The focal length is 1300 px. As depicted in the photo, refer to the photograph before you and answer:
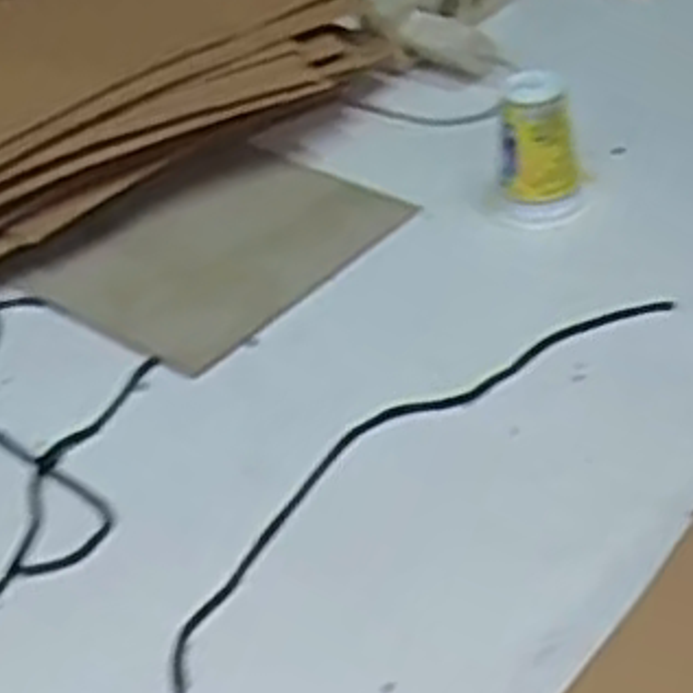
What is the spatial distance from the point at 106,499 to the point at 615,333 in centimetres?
29.6

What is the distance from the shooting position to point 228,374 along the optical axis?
0.760 meters

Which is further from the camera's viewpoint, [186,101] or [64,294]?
[186,101]

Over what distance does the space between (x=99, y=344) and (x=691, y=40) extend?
22.76 inches

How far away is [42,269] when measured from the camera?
0.841 meters

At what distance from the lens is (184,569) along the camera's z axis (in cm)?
65.4

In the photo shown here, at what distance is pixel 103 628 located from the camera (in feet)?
2.066

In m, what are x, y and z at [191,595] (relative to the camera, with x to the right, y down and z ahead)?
(-0.073, 0.119, 0.640)

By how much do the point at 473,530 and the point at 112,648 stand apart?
176 mm

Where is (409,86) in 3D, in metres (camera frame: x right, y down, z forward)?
(0.049, -0.201, 1.006)

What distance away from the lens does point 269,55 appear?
3.104ft

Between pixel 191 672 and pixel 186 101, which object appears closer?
pixel 191 672

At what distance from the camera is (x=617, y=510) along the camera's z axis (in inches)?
25.62

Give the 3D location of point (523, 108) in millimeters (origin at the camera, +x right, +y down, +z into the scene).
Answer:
(108, -146, 790)

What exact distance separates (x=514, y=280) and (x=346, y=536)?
229mm

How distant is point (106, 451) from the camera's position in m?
0.719

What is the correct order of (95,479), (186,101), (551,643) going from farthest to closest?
(186,101) > (95,479) > (551,643)

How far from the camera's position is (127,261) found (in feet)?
2.753

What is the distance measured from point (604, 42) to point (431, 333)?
44.6 cm

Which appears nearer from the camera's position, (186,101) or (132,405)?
(132,405)

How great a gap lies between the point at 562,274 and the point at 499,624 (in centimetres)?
27.5

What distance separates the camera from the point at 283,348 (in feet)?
2.543

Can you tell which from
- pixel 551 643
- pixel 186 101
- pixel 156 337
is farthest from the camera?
pixel 186 101
